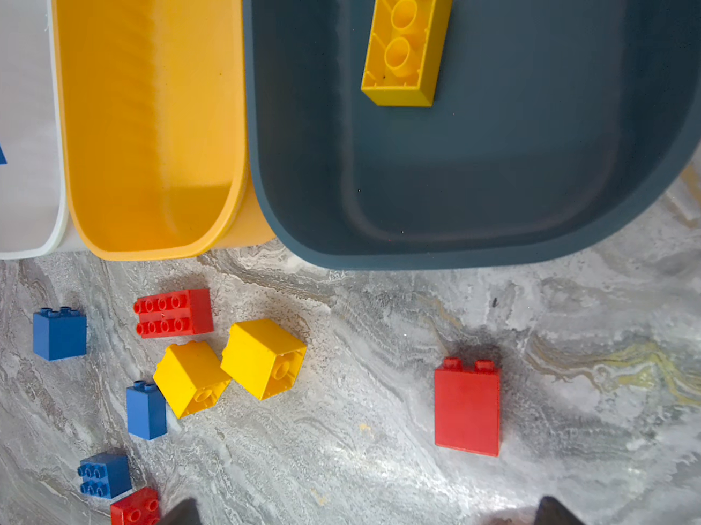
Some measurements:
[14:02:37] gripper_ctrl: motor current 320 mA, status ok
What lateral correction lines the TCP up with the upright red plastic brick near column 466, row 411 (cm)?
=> right 5.3
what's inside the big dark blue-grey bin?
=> there's a yellow toy brick in the dark bin.
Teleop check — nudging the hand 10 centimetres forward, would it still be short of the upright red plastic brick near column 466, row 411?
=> nope
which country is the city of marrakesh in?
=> marrakesh is in morocco.
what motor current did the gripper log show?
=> 320 mA
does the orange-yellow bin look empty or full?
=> the part of it in view looks empty.
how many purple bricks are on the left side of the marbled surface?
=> none are purple, but there are three blue ones
